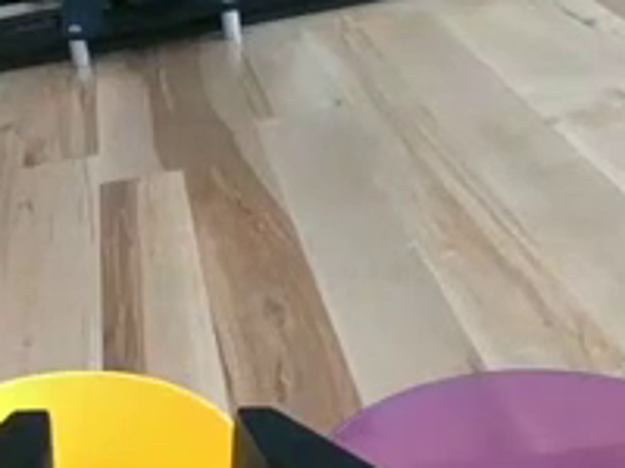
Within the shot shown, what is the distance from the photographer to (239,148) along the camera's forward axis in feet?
1.799

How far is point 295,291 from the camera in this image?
41.8cm

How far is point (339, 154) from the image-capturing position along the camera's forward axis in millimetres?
529

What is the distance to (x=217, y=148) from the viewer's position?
551 mm

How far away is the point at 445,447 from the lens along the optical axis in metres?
0.289

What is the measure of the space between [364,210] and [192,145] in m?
0.128

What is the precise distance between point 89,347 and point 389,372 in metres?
0.114

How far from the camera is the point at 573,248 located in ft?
1.426

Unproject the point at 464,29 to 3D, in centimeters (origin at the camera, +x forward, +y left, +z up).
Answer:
(67.6, -8.8, 12.6)

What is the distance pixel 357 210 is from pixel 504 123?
0.367 feet

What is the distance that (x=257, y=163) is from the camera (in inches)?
20.74

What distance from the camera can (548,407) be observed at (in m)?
0.290

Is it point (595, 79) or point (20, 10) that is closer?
point (595, 79)

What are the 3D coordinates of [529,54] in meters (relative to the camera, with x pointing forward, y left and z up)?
(0.626, -0.117, 0.101)

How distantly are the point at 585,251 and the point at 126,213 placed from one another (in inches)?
7.97

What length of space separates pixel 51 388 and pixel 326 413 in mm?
100

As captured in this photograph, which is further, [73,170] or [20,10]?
[20,10]

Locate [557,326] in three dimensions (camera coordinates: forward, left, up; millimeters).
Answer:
(388, -83, -33)

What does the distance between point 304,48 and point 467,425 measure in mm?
429

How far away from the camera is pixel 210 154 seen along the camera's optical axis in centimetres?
54.4
